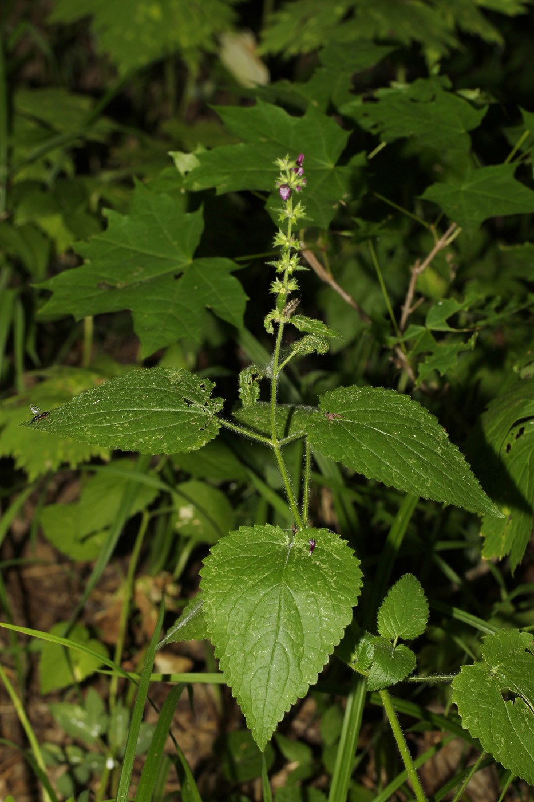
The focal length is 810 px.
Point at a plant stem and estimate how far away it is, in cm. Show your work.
Position in the image: (127, 605)
Opposite edges: (111, 711), (144, 511)
Size in the image = sqrt((144 - 111)^2 + (711 - 511)^2) = 203 px
Real size: about 11.7 cm
Distance = focal length * real size / size in the image = 810 * 11.7 / 203 = 46.7 cm
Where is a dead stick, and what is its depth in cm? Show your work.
Position in the image: (419, 270)
Opposite edges: (398, 327), (452, 223)
Size in the image = sqrt((452 - 398)^2 + (327 - 223)^2) = 117 px
Real size: about 6.2 cm
Distance = focal length * real size / size in the image = 810 * 6.2 / 117 = 42.9 cm
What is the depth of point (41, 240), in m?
0.55
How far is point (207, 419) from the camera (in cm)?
30.6
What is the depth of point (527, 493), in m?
0.35
